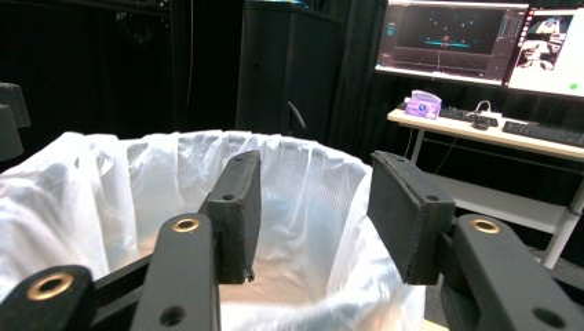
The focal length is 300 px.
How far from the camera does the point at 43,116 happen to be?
106.9 centimetres

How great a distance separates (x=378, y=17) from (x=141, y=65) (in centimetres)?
136.1

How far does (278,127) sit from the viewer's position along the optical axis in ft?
4.873

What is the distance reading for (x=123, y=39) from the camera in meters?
1.254

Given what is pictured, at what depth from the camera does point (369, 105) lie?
1.982 meters

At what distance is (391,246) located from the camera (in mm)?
89

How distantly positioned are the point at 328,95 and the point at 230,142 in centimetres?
171.9

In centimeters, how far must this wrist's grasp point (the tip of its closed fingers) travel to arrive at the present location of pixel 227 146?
19.9

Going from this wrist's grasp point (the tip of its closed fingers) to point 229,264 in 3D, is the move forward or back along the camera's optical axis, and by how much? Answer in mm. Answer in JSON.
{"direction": "back", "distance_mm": 37}

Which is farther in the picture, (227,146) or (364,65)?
(364,65)

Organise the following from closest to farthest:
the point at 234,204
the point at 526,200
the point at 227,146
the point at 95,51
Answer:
1. the point at 234,204
2. the point at 227,146
3. the point at 95,51
4. the point at 526,200

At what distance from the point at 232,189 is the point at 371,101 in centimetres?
201.1

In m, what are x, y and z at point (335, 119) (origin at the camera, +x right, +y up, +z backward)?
(0.310, 0.324, -2.119)

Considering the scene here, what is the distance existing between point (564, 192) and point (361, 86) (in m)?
1.246

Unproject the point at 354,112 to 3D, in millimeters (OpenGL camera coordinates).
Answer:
(430, 359, -2041)

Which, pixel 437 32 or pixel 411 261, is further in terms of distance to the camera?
pixel 437 32

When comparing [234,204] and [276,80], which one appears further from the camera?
[276,80]

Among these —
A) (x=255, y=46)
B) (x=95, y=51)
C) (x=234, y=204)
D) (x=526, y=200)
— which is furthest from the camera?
(x=526, y=200)

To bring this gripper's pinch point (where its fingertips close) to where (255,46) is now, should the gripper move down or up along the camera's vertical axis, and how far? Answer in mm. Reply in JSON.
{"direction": "up", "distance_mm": 563}

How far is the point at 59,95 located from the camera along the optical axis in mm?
1102

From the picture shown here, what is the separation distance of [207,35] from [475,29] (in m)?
1.337

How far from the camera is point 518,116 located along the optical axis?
150.3 centimetres

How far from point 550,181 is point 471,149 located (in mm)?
405

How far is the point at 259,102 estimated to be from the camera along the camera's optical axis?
4.854ft

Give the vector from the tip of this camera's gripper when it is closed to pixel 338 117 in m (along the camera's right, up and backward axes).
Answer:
(0.318, 0.338, -1.992)

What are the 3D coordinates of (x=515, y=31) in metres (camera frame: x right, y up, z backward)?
(1.017, 0.608, -1.347)

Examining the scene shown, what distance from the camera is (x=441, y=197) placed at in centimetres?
7.4
